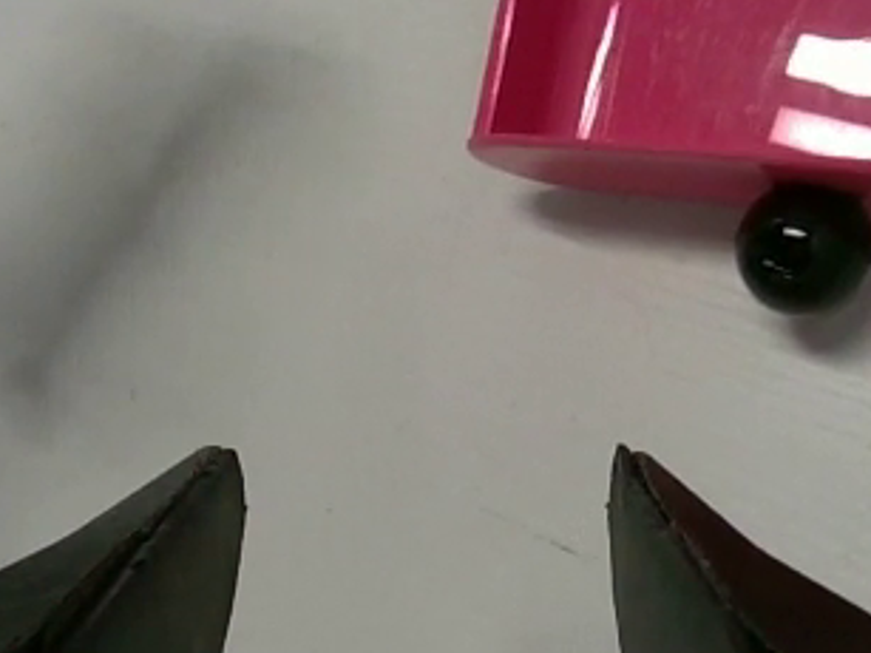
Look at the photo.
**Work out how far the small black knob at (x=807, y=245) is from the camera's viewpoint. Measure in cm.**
23.7 centimetres.

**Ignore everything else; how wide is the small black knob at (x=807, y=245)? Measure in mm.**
28 millimetres.

